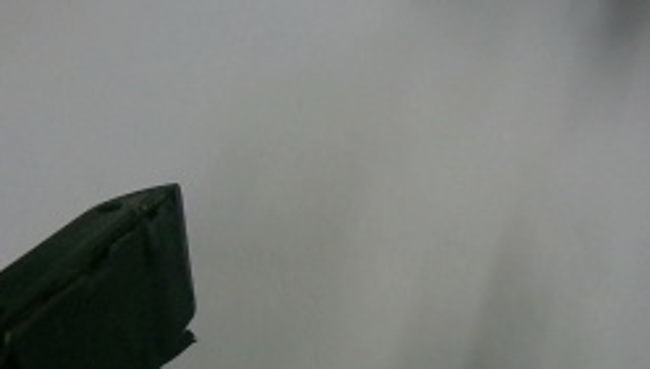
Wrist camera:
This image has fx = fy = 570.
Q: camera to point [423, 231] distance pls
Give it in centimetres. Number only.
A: 18.5
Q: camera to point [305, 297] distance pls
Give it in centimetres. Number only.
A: 17.6
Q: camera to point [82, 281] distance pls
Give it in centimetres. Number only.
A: 7.0
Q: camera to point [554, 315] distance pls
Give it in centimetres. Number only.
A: 16.7
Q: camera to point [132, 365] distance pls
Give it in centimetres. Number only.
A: 7.8
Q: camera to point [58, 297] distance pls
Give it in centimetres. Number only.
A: 6.7
